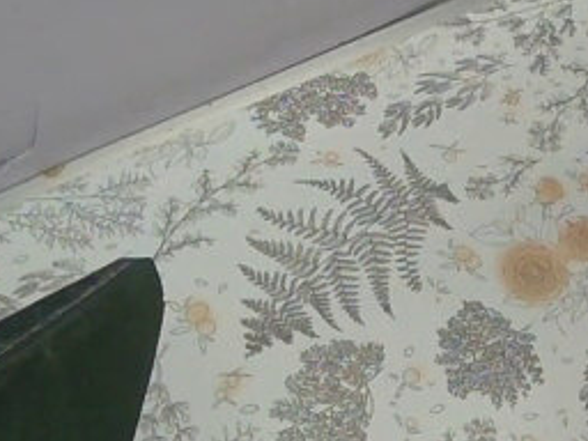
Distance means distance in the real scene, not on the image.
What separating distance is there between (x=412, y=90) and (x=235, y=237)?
0.131 meters

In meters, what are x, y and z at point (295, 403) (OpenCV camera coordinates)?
(0.002, 0.085, 0.433)

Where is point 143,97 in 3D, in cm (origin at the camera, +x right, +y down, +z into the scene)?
(-7.7, -6.5, 48.8)

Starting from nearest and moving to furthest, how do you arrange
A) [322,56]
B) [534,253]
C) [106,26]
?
[106,26], [534,253], [322,56]

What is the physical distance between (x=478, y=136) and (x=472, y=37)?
7.0 cm

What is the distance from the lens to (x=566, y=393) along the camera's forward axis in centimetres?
43.5

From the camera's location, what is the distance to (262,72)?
51.8cm

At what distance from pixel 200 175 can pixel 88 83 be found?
0.237 feet

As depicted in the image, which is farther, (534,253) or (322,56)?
(322,56)

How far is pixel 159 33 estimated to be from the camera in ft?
1.493

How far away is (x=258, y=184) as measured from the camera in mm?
481

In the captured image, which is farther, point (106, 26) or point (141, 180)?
point (141, 180)

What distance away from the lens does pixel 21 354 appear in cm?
10.8

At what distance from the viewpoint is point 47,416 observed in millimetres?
114

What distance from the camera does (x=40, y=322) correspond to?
11.8 centimetres

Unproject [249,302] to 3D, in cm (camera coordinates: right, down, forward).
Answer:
(-2.0, 4.0, 45.3)

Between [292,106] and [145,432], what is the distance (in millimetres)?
187

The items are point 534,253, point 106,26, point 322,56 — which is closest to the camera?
point 106,26

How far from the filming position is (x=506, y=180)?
0.481 m

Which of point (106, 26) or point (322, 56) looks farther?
point (322, 56)

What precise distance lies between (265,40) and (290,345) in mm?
168

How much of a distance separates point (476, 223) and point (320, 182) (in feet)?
0.281

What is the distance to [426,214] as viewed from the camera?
1.551 ft
